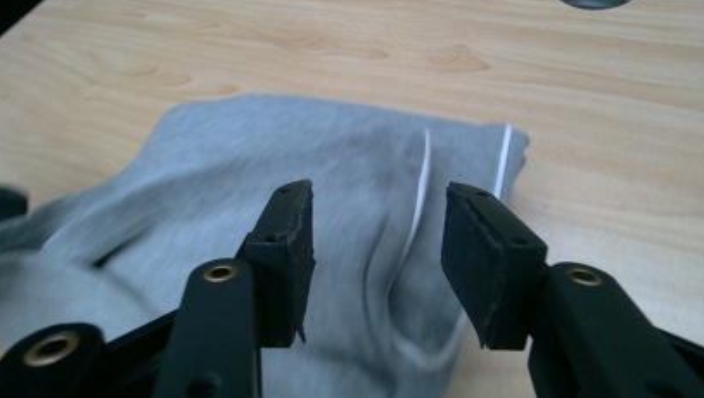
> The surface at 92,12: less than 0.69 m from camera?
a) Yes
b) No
a) Yes
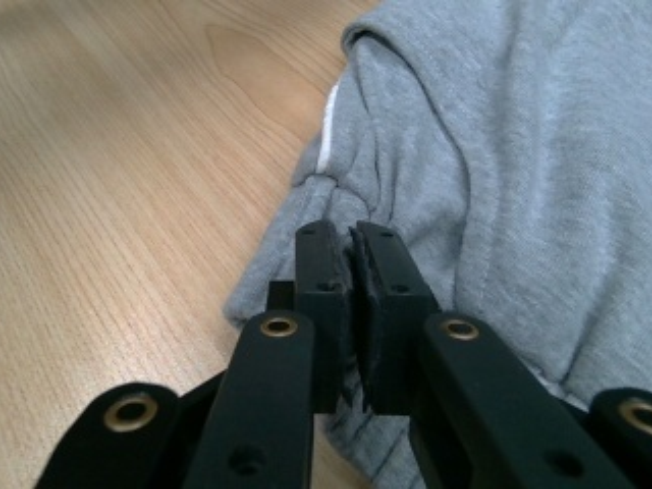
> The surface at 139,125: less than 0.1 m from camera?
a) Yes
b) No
b) No
